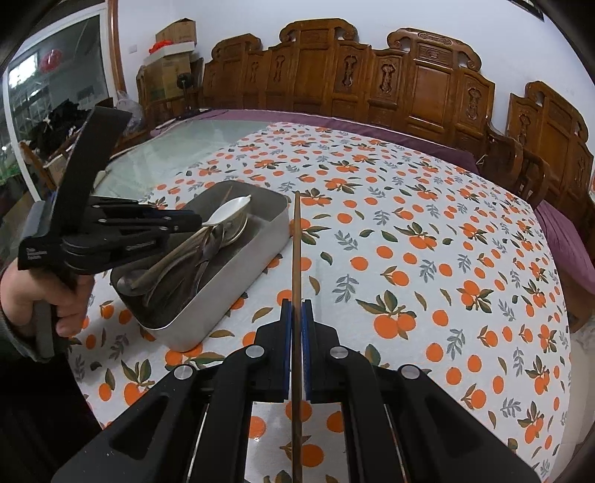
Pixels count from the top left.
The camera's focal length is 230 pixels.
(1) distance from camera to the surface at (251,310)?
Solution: About 8.8 inches.
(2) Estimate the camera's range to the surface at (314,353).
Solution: About 3.1 inches.
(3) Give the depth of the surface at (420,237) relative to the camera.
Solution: About 11.3 inches.
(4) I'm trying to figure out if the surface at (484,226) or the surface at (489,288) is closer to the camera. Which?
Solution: The surface at (489,288).
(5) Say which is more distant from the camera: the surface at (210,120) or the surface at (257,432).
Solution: The surface at (210,120).
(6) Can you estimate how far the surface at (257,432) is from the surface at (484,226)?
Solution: About 17.8 inches.
